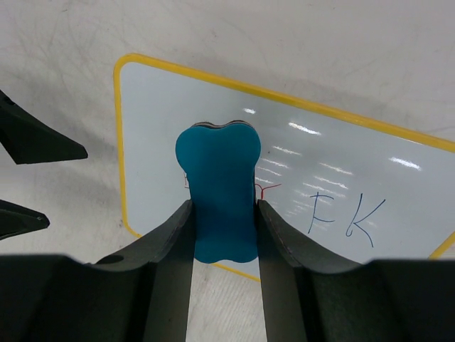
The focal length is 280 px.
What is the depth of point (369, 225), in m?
0.242
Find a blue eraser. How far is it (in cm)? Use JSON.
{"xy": [217, 164], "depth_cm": 13.3}
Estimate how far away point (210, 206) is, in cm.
14.0
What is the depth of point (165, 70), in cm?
21.4
